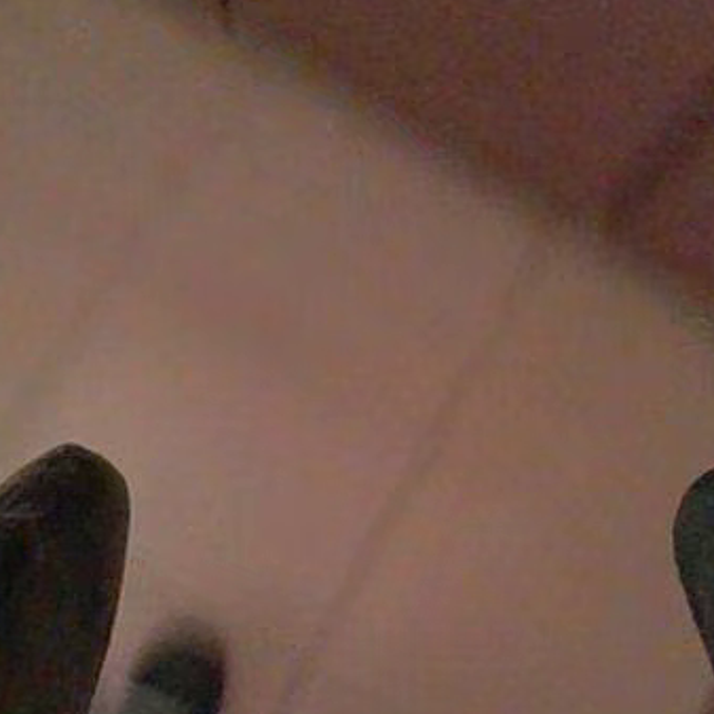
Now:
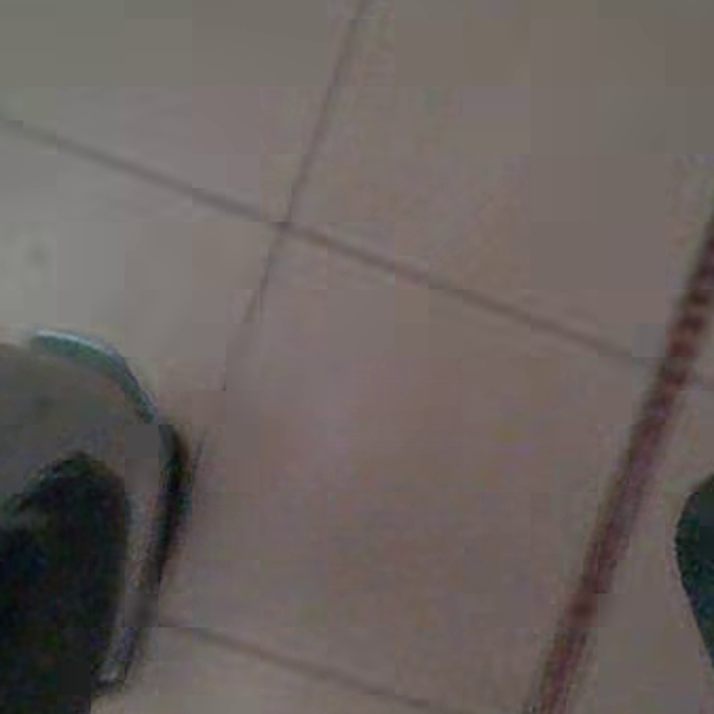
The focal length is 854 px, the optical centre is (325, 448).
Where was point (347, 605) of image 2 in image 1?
out of view
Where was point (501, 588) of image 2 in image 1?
out of view
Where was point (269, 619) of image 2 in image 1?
out of view
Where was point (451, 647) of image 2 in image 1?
out of view
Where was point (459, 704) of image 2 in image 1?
out of view
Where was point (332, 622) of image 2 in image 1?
out of view
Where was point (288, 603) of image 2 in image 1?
out of view
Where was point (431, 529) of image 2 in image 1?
out of view
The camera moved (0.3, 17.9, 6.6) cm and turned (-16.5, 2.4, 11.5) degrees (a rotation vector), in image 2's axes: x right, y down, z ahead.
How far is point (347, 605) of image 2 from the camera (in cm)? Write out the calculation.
Same point in image 1: out of view, so can't triangulate
Estimated depth ≈ 63.1 cm
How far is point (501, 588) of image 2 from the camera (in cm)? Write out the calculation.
Same point in image 1: out of view, so can't triangulate
Estimated depth ≈ 63.7 cm
